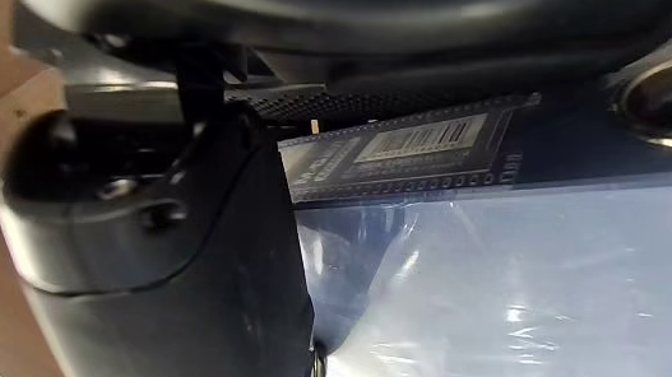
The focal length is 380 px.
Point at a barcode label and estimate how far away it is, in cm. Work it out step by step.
Pixel: (450, 135)
Opposite edges: (365, 148), (480, 130)
Size in pixels = √((480 − 365)² + (148 − 130)²) = 116 px
Real size ≈ 3.0 cm
Depth = focal length × real size ÷ size in pixels = 380 × 3.0 ÷ 116 = 9.8 cm
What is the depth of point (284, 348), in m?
0.073
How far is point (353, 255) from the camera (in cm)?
8.9
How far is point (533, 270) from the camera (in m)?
0.070
